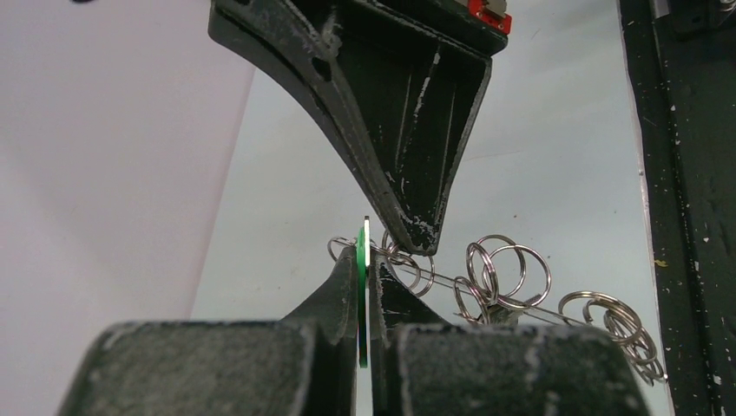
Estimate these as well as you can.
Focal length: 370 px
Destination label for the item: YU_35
Query: Which is closest to the camera between the flat green key tag at (362, 286) and the spot at (520, 25)?
Result: flat green key tag at (362, 286)
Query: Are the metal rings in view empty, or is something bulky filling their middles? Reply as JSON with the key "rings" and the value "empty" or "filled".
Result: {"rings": "empty"}
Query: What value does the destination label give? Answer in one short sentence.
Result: The destination label gives YU_35.
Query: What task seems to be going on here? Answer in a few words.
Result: Handling tags and metal rings
Query: How far is the spot at (382, 155) to the spot at (443, 204)? Measure in centimeters. Leave out the unit.
Result: 3.4
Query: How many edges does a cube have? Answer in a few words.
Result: Twelve edges
Query: For the log: distance between the flat green key tag at (362, 286) and the spot at (338, 321)? Measure in centimeters. Leave out the unit.
Result: 2.7
Query: Need to know the nearer one: the spot at (382, 155) or the spot at (220, 237).
Result: spot at (382, 155)
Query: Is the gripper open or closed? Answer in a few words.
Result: Closed on a thin object
